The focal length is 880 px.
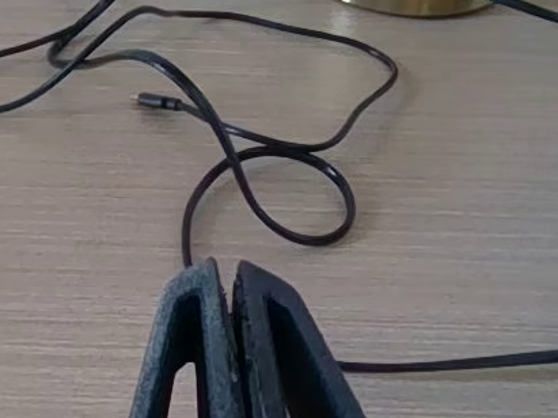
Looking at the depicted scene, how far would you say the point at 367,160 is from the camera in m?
0.41

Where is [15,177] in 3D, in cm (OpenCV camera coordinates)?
(-11.4, -1.4, 37.2)

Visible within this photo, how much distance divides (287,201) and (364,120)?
7.3cm

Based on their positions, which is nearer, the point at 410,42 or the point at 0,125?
the point at 0,125

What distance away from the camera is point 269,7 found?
50.2 centimetres

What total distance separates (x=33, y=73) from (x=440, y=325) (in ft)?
0.77

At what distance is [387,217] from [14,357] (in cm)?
16.7

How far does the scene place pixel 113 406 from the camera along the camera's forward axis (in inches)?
11.29

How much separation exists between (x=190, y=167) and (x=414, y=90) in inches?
5.02

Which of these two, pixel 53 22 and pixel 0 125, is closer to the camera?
pixel 0 125

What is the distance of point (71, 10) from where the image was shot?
0.48 metres

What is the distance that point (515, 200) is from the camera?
0.40 metres

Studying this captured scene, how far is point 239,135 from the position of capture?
0.41 meters

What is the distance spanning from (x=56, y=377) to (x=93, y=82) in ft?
0.61

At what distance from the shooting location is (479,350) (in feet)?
1.08

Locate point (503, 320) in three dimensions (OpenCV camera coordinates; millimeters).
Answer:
(83, 43, 340)

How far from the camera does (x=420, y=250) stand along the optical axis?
0.36m

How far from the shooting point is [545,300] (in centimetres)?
35.2

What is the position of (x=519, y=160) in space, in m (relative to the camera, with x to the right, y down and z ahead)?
(0.106, -0.020, 0.417)

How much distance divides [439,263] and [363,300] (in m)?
0.04
